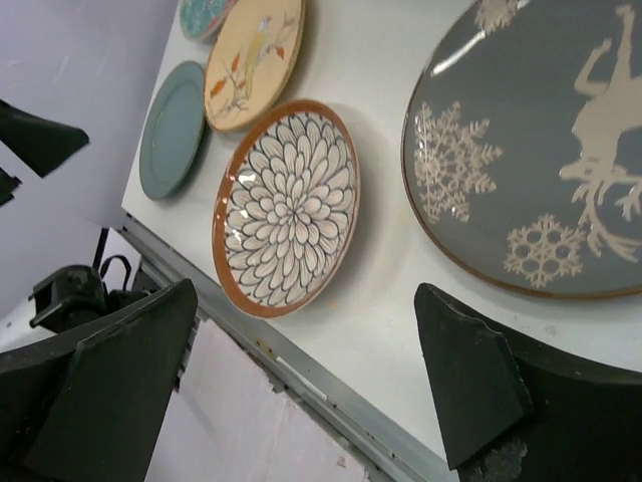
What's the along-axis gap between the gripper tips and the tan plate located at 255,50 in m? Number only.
0.416
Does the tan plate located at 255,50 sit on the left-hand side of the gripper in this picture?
Yes
